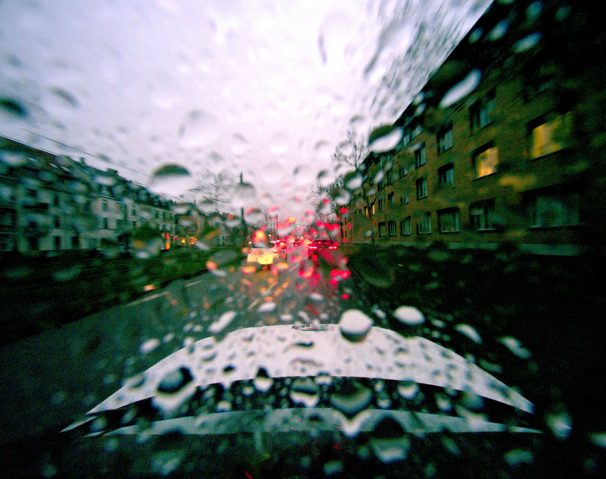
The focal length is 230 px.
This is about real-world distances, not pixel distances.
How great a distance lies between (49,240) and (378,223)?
164ft

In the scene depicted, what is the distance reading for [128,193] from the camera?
2312cm

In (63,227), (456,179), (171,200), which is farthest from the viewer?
(63,227)

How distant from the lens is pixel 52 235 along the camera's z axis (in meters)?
35.0

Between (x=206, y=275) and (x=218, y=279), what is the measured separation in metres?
1.82

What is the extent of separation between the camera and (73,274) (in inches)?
486

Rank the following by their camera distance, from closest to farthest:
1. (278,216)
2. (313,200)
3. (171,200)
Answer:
(171,200)
(313,200)
(278,216)

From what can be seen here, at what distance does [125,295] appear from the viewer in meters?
6.19

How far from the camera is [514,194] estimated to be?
41.9 ft

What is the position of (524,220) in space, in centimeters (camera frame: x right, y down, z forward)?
(1186, -93, 1241)

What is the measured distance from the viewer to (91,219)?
4174 centimetres

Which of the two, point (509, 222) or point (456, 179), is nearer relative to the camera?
point (509, 222)

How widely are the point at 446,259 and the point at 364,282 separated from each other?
5.47m

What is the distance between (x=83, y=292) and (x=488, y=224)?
22289 mm

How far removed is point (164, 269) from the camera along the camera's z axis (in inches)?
449

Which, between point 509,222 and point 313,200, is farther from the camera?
point 313,200

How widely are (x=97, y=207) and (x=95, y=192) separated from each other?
2.87m

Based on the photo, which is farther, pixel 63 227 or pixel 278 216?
pixel 278 216

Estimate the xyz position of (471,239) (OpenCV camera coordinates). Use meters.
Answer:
(11.74, 0.10, 16.21)

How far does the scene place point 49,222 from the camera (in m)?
34.6

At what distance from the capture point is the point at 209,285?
7849 mm

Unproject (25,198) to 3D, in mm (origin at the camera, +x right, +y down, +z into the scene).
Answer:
(-39258, -5423, 31603)

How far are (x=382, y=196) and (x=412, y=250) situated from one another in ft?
52.0
